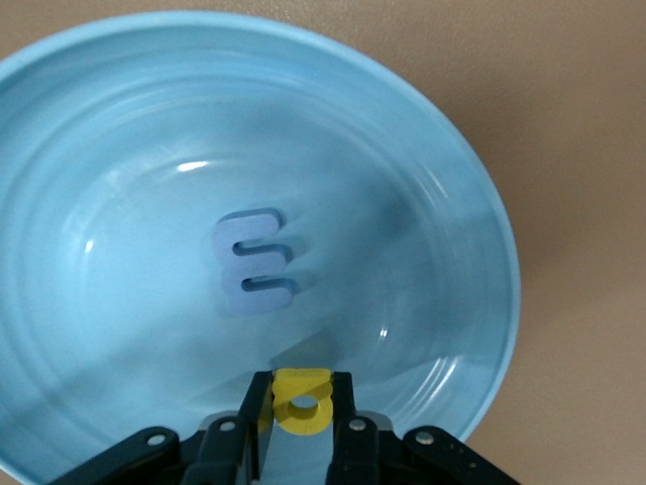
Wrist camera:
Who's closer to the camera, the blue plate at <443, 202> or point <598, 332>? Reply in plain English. The blue plate at <443, 202> is closest.
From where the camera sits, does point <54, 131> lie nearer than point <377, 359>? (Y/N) Y.
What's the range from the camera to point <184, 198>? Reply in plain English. It's 13.1cm away.
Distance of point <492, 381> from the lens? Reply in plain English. Approximately 14.2cm.
